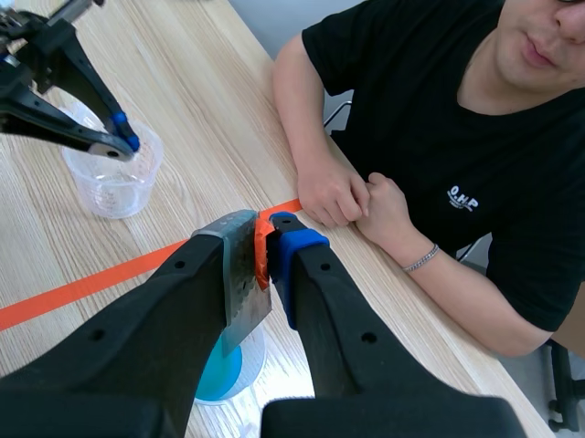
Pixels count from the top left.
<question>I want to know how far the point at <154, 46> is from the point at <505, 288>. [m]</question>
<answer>Best guess: 0.679 meters.</answer>
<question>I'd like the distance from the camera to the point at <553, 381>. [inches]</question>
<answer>Roughly 64.4 inches from the viewpoint.</answer>
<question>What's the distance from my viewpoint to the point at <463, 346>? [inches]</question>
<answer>The depth is 21.4 inches.</answer>
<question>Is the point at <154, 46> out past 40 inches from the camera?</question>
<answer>No.</answer>
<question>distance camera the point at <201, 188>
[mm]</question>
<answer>Estimated at 489 millimeters.</answer>
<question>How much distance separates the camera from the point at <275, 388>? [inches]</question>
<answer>Looks like 15.6 inches.</answer>
